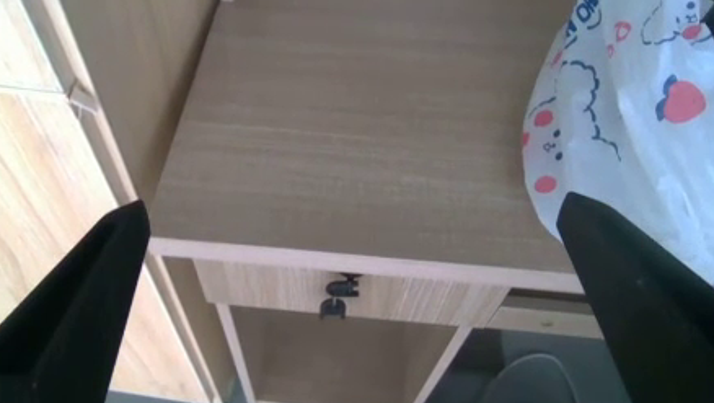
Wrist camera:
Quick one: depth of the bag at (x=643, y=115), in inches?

15.3

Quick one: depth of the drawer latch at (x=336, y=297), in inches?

19.0

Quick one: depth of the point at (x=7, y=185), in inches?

18.2

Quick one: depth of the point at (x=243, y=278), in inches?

19.8

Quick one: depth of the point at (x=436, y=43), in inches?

24.4

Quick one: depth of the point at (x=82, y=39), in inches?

14.4

